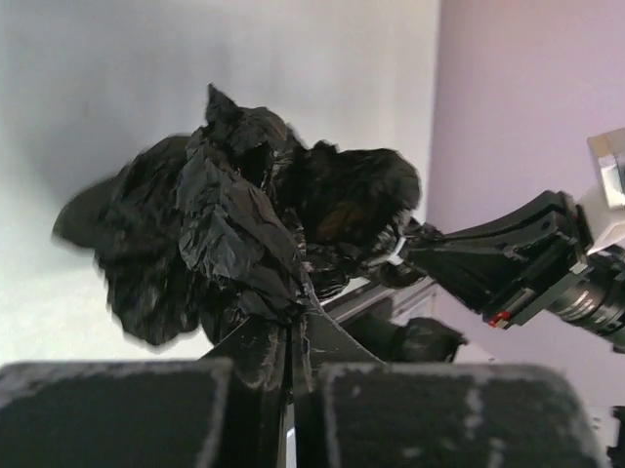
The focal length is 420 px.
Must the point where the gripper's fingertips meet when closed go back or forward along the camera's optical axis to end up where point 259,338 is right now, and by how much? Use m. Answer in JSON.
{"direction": "back", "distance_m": 0.061}

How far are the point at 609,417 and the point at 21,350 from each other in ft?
2.041

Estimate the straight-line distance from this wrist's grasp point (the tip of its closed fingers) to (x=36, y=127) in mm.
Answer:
226

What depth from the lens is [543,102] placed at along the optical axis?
72.3cm

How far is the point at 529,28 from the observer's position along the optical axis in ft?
2.344

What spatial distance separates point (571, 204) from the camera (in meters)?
0.314

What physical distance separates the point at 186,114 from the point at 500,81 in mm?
618

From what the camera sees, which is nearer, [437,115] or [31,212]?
[31,212]

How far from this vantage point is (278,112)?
448 mm

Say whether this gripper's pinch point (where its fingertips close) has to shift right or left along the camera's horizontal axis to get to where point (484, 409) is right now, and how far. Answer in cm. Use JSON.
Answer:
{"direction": "right", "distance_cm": 2.1}

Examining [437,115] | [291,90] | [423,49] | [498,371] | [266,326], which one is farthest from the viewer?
[437,115]

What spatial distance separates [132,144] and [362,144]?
35.1 centimetres

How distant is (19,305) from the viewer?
0.891 ft

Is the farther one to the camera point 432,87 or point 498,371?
point 432,87

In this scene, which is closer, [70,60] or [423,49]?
[70,60]

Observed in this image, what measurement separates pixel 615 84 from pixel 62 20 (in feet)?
2.465

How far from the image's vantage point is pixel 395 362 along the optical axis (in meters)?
0.575

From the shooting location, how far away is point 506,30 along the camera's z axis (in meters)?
0.735

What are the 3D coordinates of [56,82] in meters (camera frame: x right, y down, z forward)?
(-0.171, -0.101, 0.271)

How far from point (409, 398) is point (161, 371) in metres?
0.019

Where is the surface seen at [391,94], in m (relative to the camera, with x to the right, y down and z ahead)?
(0.118, -0.212, 0.639)

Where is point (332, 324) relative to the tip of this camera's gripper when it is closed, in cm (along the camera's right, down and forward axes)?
(1.3, 0.3, -5.1)

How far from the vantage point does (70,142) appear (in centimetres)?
28.4

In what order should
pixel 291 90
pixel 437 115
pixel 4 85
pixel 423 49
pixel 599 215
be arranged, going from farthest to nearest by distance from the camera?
pixel 437 115 > pixel 423 49 > pixel 291 90 > pixel 599 215 > pixel 4 85

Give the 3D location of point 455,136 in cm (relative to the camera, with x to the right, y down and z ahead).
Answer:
(27.4, -18.7, 81.8)

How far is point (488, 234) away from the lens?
33.0 cm

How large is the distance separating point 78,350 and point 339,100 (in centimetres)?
40.2
